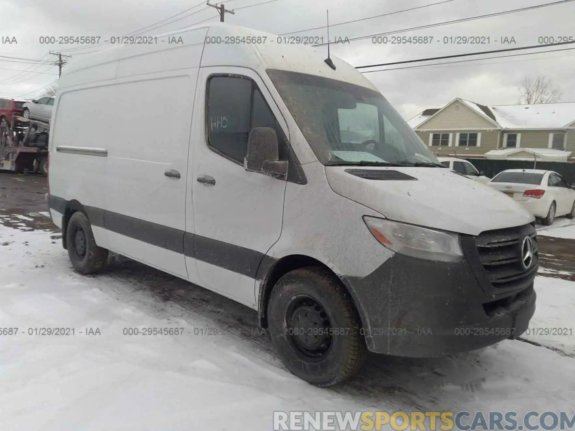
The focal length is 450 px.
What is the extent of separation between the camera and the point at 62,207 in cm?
609

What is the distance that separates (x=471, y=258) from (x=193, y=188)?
2371mm

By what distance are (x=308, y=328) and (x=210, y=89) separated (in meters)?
2.19

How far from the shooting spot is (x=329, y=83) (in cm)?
393

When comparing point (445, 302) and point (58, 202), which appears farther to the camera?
point (58, 202)

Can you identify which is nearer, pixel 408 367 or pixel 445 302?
pixel 445 302

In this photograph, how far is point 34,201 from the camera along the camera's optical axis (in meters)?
12.5

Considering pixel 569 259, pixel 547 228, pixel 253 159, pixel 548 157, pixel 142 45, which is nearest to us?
pixel 253 159

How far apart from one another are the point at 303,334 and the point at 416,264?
3.44 ft

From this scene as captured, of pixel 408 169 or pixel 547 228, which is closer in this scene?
pixel 408 169

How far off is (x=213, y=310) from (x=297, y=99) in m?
2.46

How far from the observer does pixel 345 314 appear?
304 cm

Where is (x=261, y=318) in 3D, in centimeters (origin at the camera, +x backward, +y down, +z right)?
(-365, 83, -21)

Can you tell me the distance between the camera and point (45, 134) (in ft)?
67.5

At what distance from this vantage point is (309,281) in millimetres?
3199

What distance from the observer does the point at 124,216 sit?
4914mm

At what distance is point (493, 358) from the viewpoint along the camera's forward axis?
12.6 feet

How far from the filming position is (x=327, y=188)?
3.08 metres

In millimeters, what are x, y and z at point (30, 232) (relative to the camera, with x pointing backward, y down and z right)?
(-8183, 309, -4666)

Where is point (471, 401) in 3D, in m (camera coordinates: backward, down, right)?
(-3.25, 1.32, 1.31)

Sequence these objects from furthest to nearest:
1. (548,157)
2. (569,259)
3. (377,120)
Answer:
(548,157), (569,259), (377,120)

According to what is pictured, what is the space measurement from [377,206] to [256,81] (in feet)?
4.78

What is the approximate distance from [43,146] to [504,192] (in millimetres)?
19092
